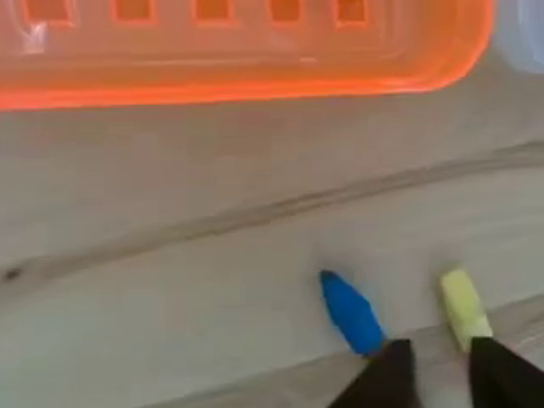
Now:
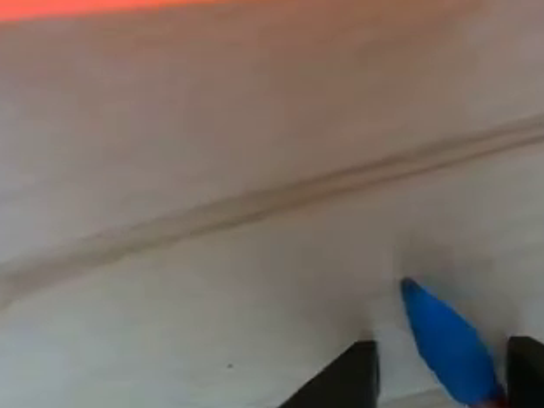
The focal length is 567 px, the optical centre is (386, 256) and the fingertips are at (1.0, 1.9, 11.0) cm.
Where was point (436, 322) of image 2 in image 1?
[346, 301]
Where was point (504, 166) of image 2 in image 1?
[381, 202]
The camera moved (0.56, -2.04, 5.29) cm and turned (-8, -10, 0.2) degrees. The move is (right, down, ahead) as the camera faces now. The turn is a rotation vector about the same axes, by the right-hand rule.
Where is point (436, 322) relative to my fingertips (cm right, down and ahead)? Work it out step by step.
In image 1: (346, 301)
Lens distortion: small
Without the rotation = (346, 301) rotated by (8, 10, -0.2) degrees = (445, 221)
Disparity in y = 221 - 322 = -101 px
Pixels from centre = 221 - 256 = -35 px
Depth = (focal length * move down - pixels from centre * move ahead) / disparity = (567 * (-2.04) - (-35) * 5.29) / (-101) = (-1156.68 - (-185.15)) / (-101) = -971.53 / (-101) = 9.6 cm
Right of the camera = (x - centre x) * depth / focal length = (436 - 386) * 9.6 / 567 = 0.8 cm
Down from the camera = (y - centre y) * depth / focal length = (322 - 256) * 9.6 / 567 = 1.1 cm
From the fingertips = (right, down, depth) - fingertips = (0.8, 1.1, 9.6) - (1.0, 1.9, 11.0) = (-0.2, -0.8, -1.4) cm
If I closed now, would that point be between the fingertips? maybe
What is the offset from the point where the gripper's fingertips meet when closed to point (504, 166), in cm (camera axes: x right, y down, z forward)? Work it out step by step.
In image 1: (381, 202)
Lens distortion: small
Without the rotation = (381, 202) rotated by (8, 10, -0.2) degrees = (482, 119)
Disparity in y = 119 - 166 = -47 px
Pixels from centre = 119 - 256 = -137 px
Depth = (focal length * move down - pixels from centre * move ahead) / disparity = (567 * (-2.04) - (-137) * 5.29) / (-47) = (-1156.68 - (-724.73)) / (-47) = -431.95 / (-47) = 9.2 cm
Right of the camera = (x - centre x) * depth / focal length = (504 - 386) * 9.2 / 567 = 1.9 cm
Down from the camera = (y - centre y) * depth / focal length = (166 - 256) * 9.2 / 567 = -1.5 cm
From the fingertips = (right, down, depth) - fingertips = (1.9, -1.5, 9.2) - (1.0, 1.9, 11.0) = (0.9, -3.4, -1.8) cm
If I closed now, would that point be between the fingertips? no
